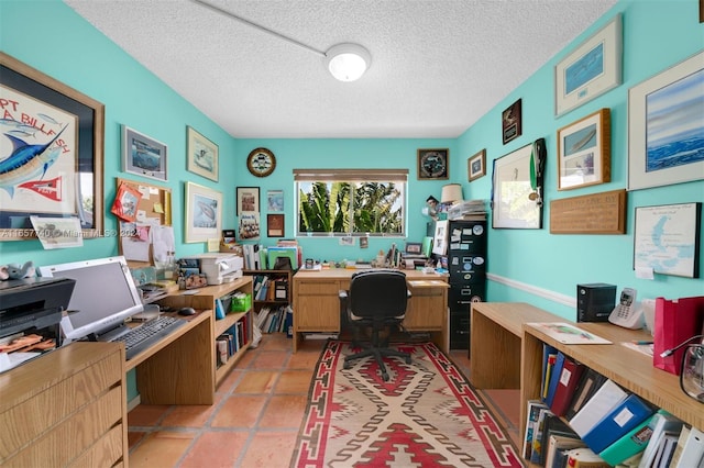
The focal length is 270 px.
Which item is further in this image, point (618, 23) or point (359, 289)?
point (359, 289)

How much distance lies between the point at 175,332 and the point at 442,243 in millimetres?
2596

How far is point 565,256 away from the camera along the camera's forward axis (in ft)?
6.28

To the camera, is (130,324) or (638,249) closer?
(638,249)

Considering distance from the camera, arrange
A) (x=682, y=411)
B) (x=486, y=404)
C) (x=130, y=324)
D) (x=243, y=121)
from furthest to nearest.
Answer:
(x=243, y=121) → (x=486, y=404) → (x=130, y=324) → (x=682, y=411)

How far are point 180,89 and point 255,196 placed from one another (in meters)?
1.50

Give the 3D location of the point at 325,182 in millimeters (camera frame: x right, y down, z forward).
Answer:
(-376, -713, 3826)

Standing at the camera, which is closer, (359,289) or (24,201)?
(24,201)

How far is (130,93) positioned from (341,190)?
241cm

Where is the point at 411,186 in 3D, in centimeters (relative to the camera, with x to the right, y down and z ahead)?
(81, -65, 371)

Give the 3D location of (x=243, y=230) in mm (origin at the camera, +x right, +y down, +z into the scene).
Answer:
(-1450, -52, 3672)

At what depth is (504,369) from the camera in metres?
2.30

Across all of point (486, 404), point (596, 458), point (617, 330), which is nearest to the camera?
point (596, 458)

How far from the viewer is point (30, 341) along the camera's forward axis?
106cm

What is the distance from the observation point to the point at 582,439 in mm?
1170

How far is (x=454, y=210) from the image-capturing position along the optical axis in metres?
3.09

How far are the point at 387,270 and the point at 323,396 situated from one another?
3.77 ft

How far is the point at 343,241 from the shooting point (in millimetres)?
3732

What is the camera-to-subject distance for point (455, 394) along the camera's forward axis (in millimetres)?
2199

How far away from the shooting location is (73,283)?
1164mm

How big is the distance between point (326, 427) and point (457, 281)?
1898 millimetres

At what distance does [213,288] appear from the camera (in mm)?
2307

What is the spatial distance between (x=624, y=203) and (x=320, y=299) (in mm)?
2517
